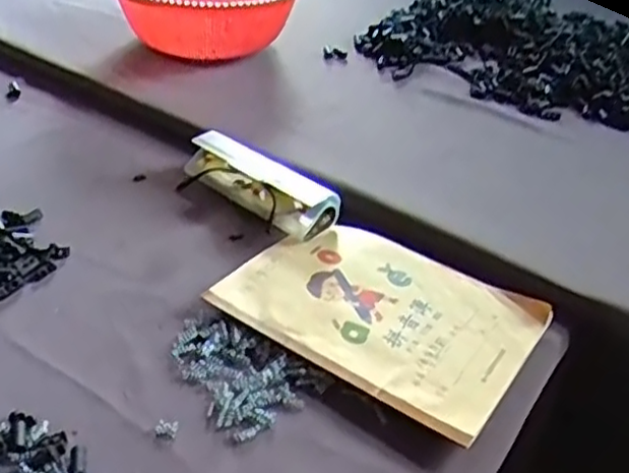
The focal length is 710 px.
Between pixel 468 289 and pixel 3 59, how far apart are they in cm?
61.0

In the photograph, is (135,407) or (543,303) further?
(543,303)

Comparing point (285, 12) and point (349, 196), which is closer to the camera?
point (349, 196)

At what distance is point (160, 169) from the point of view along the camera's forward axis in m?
0.67

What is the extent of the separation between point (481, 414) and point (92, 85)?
536mm

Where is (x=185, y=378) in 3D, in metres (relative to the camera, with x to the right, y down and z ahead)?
(-0.085, 0.093, 0.470)

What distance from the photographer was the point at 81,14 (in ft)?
3.00

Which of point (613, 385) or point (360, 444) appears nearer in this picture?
point (360, 444)

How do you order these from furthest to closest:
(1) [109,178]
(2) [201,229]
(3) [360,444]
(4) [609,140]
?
(4) [609,140] > (1) [109,178] > (2) [201,229] > (3) [360,444]

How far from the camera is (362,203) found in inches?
23.89

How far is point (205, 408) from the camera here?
1.485 ft

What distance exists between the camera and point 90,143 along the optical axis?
69.2 centimetres

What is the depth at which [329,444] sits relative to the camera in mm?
444

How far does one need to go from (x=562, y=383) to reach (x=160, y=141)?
423 millimetres

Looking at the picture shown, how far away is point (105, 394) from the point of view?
0.46 m

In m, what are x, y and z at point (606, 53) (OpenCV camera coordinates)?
(0.347, -0.218, 0.860)

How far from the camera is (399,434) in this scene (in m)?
0.45

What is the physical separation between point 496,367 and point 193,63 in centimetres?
54.0

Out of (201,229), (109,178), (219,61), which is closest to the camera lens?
(201,229)

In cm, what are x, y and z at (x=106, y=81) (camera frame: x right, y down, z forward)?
(-23.2, -17.2, 78.0)

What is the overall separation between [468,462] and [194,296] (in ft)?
0.73

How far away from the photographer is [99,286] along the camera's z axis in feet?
1.76

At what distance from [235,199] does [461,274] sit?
21.0 centimetres
